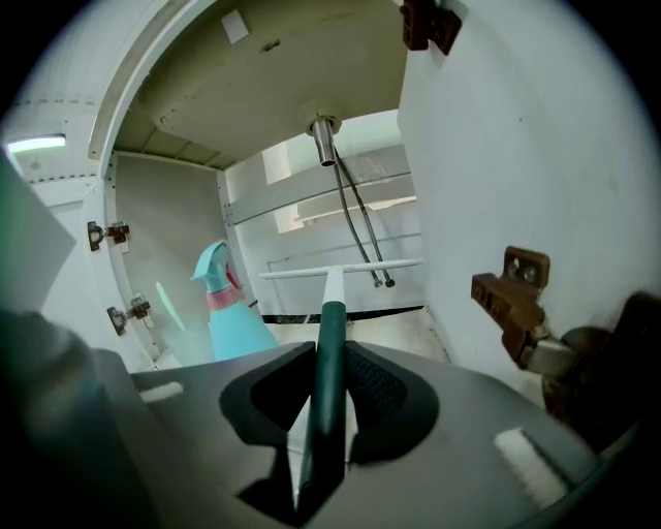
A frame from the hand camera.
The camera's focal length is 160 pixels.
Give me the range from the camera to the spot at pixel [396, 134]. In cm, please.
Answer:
43.1 centimeters
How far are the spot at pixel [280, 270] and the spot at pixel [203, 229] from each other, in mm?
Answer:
316 millimeters
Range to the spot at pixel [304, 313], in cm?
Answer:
64.4 centimeters
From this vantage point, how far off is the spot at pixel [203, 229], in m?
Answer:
0.437 meters
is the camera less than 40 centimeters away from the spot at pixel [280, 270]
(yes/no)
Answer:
no
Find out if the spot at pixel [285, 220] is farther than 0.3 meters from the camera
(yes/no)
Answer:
yes
